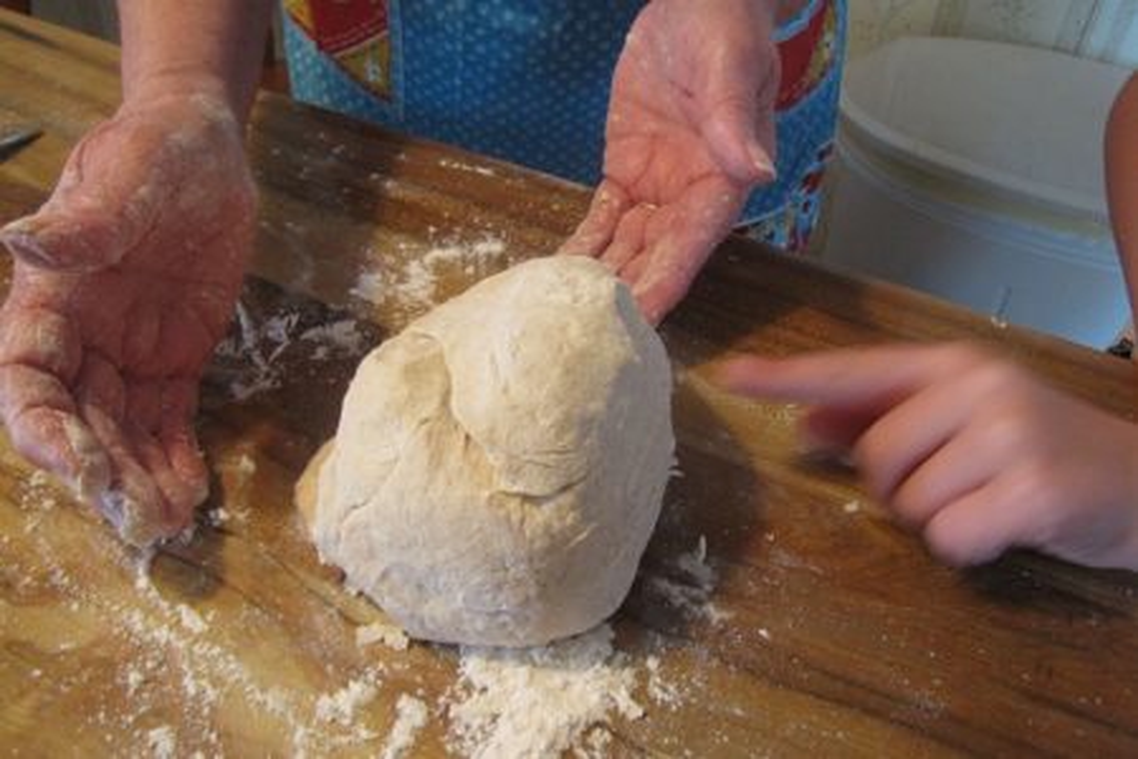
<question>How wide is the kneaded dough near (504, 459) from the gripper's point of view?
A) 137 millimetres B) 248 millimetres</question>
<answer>A</answer>
